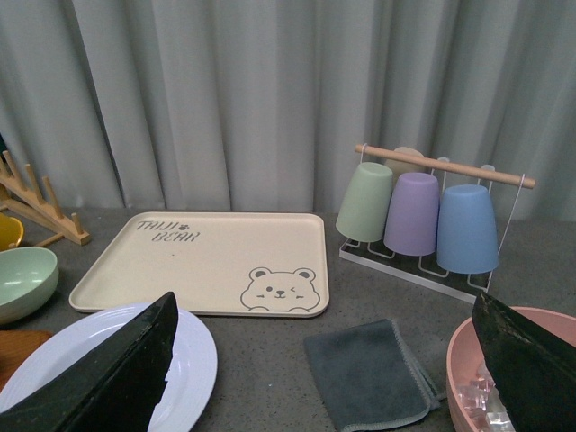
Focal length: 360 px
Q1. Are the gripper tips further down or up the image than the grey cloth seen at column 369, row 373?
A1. Up.

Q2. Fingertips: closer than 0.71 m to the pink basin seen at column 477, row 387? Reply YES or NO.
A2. YES.

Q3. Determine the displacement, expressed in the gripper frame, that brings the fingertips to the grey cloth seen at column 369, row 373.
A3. Right: 0.083 m, down: 0.285 m, forward: 0.189 m.

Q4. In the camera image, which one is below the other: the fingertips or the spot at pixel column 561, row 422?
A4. The spot at pixel column 561, row 422.

